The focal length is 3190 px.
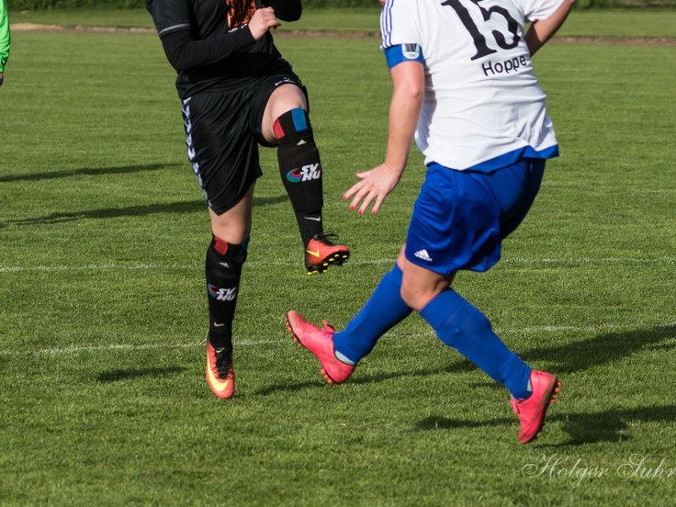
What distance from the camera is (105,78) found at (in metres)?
51.6

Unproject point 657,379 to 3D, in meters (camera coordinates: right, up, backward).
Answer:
(1.35, -0.53, -13.50)

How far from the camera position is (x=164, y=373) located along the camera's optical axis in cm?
1377

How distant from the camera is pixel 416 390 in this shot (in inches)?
516

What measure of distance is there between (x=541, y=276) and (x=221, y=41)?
655 centimetres

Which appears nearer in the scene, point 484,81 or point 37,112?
point 484,81

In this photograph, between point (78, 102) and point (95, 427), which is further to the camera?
point (78, 102)

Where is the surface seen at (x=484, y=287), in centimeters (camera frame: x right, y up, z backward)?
(82, -19, -1799)

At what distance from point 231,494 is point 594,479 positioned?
123 cm

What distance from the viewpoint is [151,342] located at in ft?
49.8

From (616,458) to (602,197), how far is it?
14.6 m

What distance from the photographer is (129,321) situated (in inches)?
637

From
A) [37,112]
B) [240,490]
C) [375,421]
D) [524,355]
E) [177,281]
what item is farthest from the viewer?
[37,112]

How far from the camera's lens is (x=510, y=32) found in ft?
35.0

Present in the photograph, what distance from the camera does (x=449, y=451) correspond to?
1119 centimetres

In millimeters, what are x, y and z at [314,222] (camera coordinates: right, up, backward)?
(-95, 125, -13016)

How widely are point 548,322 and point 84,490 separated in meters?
6.15

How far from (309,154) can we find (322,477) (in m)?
2.92

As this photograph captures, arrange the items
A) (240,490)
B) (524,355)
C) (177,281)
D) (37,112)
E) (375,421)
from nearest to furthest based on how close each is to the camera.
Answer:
(240,490)
(375,421)
(524,355)
(177,281)
(37,112)

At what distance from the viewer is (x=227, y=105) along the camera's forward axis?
12890 mm

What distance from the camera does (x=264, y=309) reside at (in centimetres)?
1670

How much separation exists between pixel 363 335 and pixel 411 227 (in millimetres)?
964

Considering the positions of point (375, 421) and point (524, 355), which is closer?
point (375, 421)
